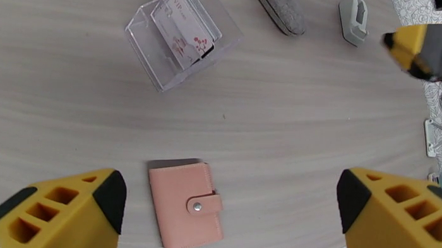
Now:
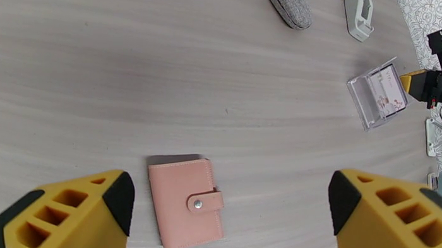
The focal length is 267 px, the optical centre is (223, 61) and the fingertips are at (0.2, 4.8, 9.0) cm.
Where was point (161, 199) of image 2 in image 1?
[161, 202]
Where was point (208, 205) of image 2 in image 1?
[207, 207]
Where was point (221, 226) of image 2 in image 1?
[220, 228]
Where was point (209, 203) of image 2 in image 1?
[209, 205]
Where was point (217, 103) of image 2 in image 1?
[214, 109]
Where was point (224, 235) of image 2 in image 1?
[224, 237]
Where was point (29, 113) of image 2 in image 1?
[32, 121]
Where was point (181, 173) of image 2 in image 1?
[180, 176]
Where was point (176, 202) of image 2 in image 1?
[176, 204]
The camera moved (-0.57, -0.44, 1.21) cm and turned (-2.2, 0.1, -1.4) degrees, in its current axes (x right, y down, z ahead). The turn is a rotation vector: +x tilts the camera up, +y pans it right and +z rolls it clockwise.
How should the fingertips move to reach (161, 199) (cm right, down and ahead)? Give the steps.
Match in image 1: (161, 202)
Lens distortion: too large to triangulate
Estimated depth ≈ 25.3 cm
Right of the camera ≈ -6.7 cm
Down from the camera ≈ 14.9 cm
From the fingertips = (right, down, depth) - fingertips = (-6.7, 14.9, 25.3) - (0.2, 4.8, 9.0) = (-6.9, 10.1, 16.3) cm
If I closed now, would that point be between the fingertips? no
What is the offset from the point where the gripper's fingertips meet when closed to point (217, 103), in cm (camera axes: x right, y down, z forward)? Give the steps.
Match in image 1: (214, 109)
Lens distortion: small
Without the rotation = (214, 109) rotated by (2.2, -0.1, 1.4) degrees = (213, 98)
Disparity in y = 98 - 103 = -5 px, too small to triangulate
Estimated depth ≈ 34.7 cm
Right of the camera = (x - centre x) * depth / focal length = (217 - 223) * 34.7 / 267 = -0.8 cm
Down from the camera = (y - centre y) * depth / focal length = (103 - 61) * 34.7 / 267 = 5.5 cm
From the fingertips = (right, down, depth) - fingertips = (-0.8, 5.5, 34.7) - (0.2, 4.8, 9.0) = (-1.0, 0.7, 25.7) cm
If I closed now, would that point be between the fingertips? no
